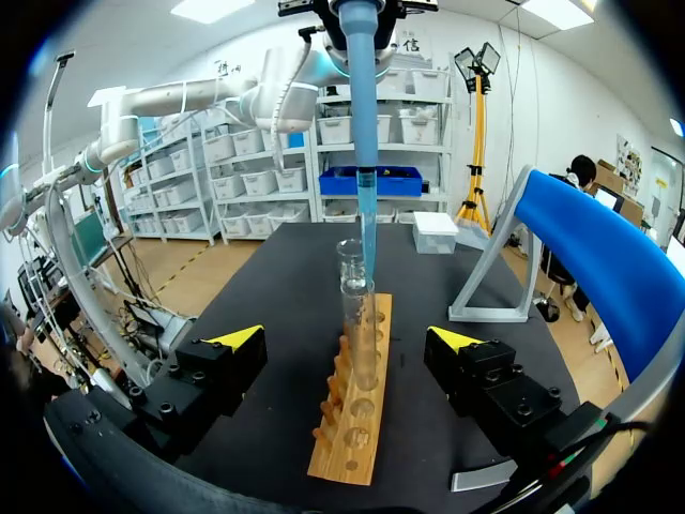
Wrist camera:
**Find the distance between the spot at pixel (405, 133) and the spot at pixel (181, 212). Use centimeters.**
298.8cm

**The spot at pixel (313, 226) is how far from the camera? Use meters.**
0.745m

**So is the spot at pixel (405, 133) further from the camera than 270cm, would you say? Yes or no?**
No

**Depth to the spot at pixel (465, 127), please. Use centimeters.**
180.8cm

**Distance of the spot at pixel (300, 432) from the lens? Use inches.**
8.1in

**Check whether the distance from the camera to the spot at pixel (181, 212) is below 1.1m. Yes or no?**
No

